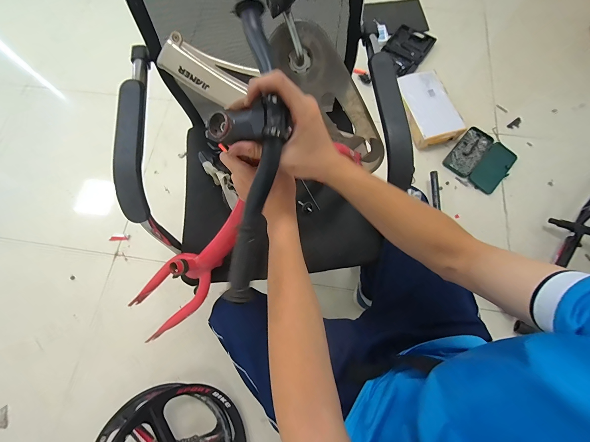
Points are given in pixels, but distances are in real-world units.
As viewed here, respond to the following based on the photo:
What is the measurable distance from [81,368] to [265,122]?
1233 mm

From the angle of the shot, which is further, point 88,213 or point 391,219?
point 88,213

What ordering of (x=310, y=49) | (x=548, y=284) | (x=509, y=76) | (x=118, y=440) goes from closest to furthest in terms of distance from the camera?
(x=548, y=284)
(x=310, y=49)
(x=118, y=440)
(x=509, y=76)

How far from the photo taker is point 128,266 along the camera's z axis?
1.063 metres

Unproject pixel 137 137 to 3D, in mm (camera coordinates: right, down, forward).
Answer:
(-285, -151, 466)

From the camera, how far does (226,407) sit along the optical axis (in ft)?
2.861

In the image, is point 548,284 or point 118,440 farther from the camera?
point 118,440

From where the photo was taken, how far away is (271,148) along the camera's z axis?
0.269 m

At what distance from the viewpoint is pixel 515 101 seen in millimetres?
1239

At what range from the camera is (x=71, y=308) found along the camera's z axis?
3.326ft

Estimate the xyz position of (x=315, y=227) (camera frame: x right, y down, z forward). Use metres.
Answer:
(0.048, 0.017, 0.613)

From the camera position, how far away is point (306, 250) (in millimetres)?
602

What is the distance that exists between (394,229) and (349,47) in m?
0.452

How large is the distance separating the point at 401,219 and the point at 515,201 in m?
1.121

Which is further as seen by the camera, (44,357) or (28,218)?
(28,218)

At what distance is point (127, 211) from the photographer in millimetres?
470

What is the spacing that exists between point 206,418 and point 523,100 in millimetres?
1990

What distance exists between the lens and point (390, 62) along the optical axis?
492 mm

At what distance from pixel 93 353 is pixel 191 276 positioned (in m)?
0.787

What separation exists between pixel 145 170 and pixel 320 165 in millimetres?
1147

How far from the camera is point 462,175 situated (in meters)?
1.139

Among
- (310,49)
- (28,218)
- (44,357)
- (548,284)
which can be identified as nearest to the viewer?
(548,284)

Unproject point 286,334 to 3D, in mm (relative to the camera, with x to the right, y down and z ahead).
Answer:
(-10, 127, 289)
